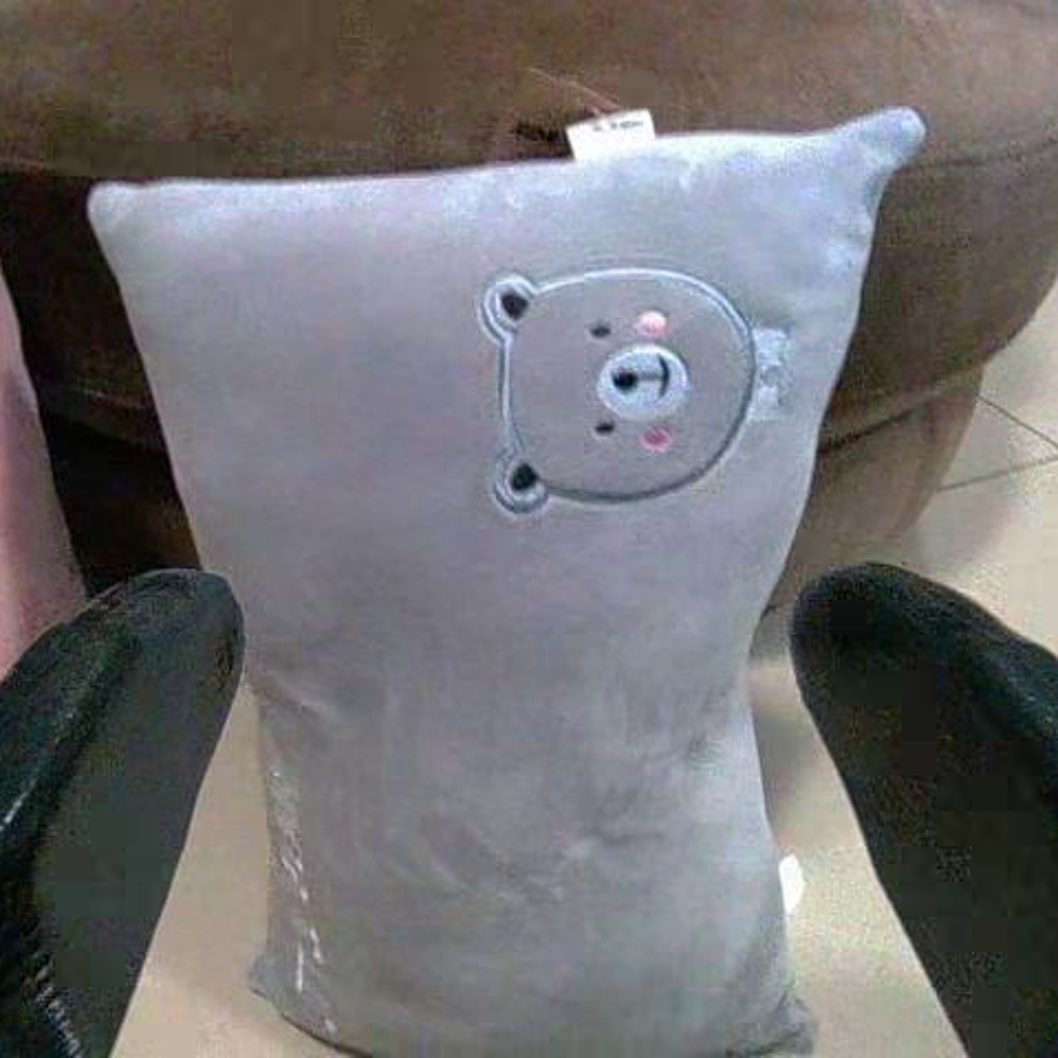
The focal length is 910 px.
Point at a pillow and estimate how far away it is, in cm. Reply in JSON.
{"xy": [490, 413], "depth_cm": 27.9}
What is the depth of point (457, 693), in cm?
30.2
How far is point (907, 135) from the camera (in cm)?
29.2
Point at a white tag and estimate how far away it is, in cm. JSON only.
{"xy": [611, 133], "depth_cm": 31.0}
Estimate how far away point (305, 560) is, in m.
0.30
